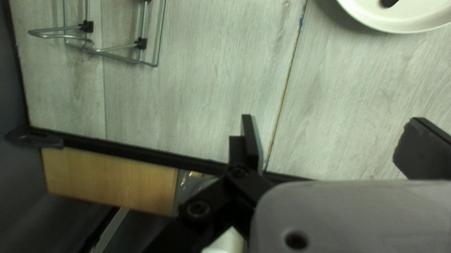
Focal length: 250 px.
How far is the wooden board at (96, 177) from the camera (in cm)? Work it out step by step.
True size ≈ 28.5 cm
Edge pixels: (43, 167), (174, 192)
Size in the image = √((174 - 43)² + (192 - 167)²) = 133 px
Depth = focal length · true size / size in the image = 250 · 28.5 / 133 = 53.6 cm
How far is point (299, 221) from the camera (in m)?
0.070
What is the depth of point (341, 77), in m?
0.389
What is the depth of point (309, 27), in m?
0.368
